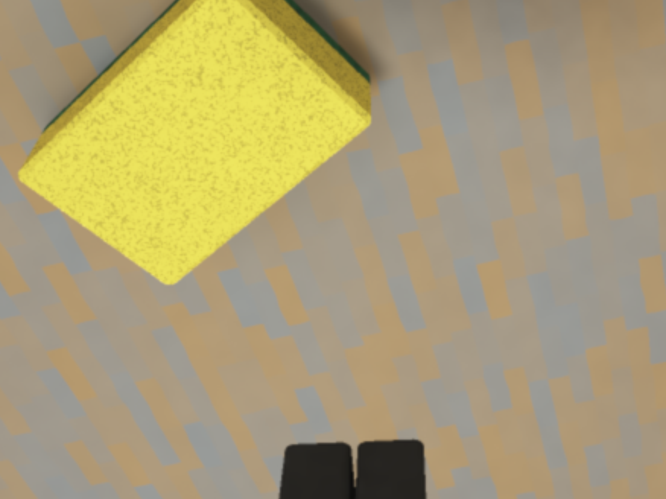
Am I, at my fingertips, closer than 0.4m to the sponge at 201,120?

Yep

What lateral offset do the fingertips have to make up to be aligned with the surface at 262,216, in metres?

0.045 to the left

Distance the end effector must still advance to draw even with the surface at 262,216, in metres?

0.192

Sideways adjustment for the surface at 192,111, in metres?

0.057 to the left

